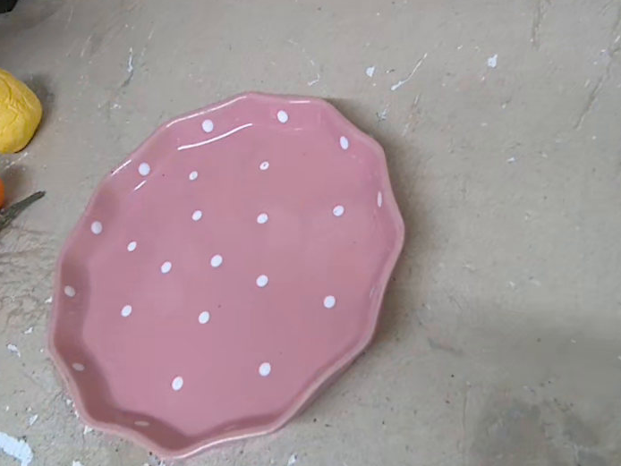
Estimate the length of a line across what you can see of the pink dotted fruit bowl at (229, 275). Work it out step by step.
True size ≈ 19.4 cm
Edges: (78, 413), (370, 136)
Size in pixels = √((370 − 78)² + (413 − 136)²) = 402 px
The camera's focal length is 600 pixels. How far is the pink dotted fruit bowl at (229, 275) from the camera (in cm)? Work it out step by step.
Depth = focal length × true size ÷ size in pixels = 600 × 19.4 ÷ 402 = 29.0 cm
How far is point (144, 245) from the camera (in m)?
0.35
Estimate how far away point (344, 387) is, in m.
0.28
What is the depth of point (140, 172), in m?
0.37
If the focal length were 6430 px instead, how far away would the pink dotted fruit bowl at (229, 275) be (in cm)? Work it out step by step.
Depth = focal length × true size ÷ size in pixels = 6430 × 19.4 ÷ 402 = 310.3 cm
